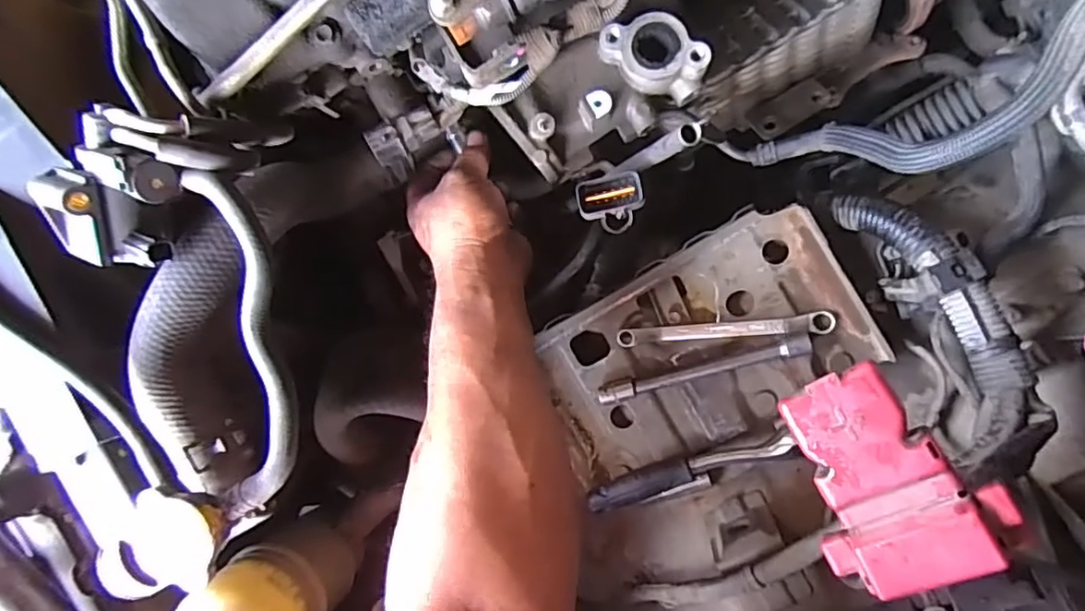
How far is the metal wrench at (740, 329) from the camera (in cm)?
48.4
